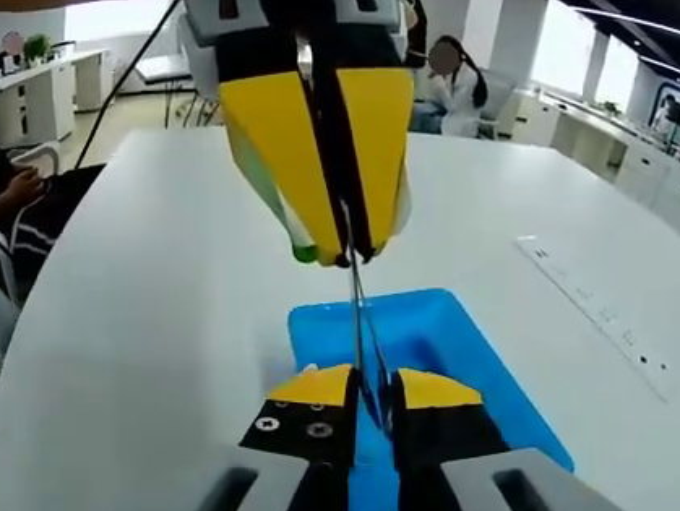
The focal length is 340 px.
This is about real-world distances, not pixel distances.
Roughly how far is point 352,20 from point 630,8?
555.0 cm

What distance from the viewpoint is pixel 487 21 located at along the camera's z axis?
3032mm

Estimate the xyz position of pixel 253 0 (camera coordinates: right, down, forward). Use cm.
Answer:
(-3.1, -8.0, 8.6)

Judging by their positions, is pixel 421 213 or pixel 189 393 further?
pixel 421 213

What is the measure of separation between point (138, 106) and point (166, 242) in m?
3.868

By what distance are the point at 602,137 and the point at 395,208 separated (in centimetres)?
348.1

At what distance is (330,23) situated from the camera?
8.9 cm

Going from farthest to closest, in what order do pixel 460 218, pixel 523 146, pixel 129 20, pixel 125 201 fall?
pixel 129 20 > pixel 523 146 > pixel 460 218 > pixel 125 201

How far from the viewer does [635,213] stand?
1.917 feet

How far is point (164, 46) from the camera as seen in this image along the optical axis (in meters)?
3.156

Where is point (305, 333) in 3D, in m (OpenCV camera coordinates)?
(-0.023, 0.052, 0.225)

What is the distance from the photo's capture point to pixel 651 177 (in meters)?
1.590

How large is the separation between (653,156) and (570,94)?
3141mm

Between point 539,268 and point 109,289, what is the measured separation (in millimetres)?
472

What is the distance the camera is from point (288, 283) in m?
0.315

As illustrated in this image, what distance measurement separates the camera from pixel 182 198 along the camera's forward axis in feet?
1.340

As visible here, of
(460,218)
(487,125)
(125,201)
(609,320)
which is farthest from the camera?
(487,125)

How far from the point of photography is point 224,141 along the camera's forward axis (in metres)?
0.582

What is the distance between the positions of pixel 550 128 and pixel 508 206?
107.52 inches

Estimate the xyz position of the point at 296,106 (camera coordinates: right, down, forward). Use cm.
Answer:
(-1.2, -3.7, 7.9)

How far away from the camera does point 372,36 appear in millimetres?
89

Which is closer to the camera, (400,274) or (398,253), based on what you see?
(400,274)

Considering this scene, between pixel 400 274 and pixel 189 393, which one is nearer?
pixel 189 393
